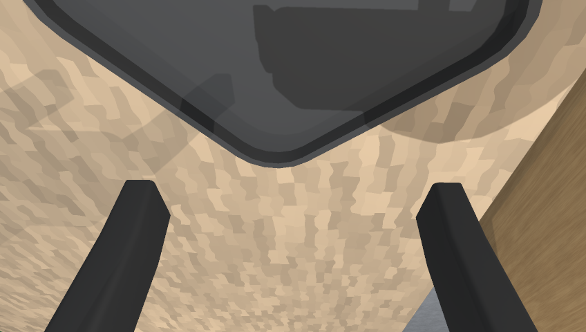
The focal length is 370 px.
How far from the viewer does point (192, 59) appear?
0.848 ft

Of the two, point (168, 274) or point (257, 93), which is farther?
point (168, 274)

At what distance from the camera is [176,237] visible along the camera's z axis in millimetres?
478

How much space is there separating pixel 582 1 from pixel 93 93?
0.337 metres

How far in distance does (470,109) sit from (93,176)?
0.359 metres

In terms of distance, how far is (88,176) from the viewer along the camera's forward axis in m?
0.382

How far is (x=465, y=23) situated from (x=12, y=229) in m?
0.568

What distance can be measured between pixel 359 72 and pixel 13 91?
27.3cm

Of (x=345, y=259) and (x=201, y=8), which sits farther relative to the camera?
(x=345, y=259)

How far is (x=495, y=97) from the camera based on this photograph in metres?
0.273

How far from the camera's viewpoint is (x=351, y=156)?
33.4 cm

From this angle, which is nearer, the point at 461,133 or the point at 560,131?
the point at 461,133

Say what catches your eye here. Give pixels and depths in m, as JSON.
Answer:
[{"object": "tray", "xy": [290, 61], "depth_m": 0.255}]

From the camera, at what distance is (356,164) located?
1.123ft

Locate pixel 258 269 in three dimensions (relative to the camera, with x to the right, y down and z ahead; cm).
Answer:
(-5.0, 15.2, 54.3)

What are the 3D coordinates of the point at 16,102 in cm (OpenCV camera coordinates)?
(-22.7, -5.3, 30.4)

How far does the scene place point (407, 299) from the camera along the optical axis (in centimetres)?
60.6

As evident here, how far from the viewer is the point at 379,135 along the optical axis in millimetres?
311
